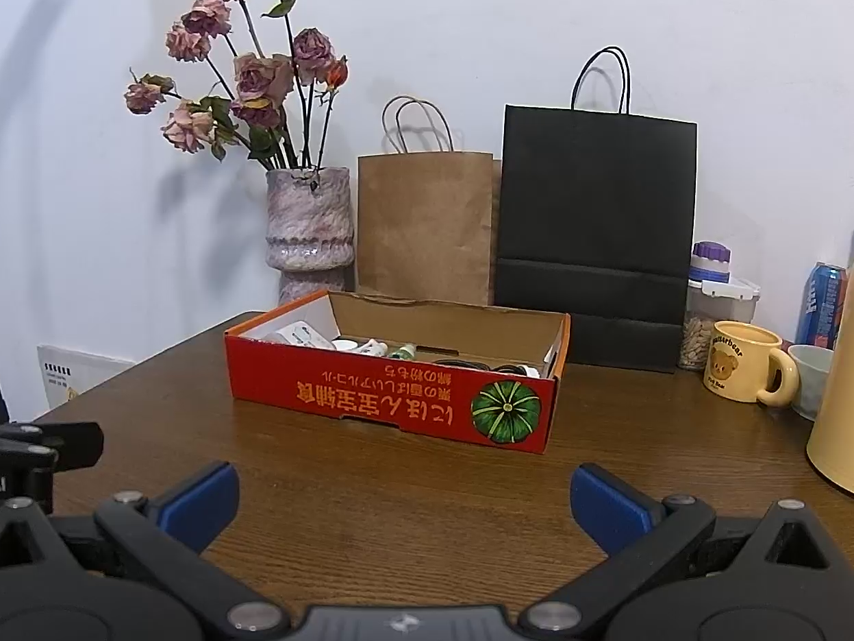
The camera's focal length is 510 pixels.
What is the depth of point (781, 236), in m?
0.626
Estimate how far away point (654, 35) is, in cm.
58.9
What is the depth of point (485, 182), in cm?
68.6
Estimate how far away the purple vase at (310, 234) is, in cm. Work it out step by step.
Real size ≈ 13.1 cm
Edges: (266, 237), (354, 233)
Apparent size = √((354 - 266)² + (237 - 233)²) = 88 px
Depth = focal length · real size / apparent size = 510 · 13.1 / 88 = 75.9 cm
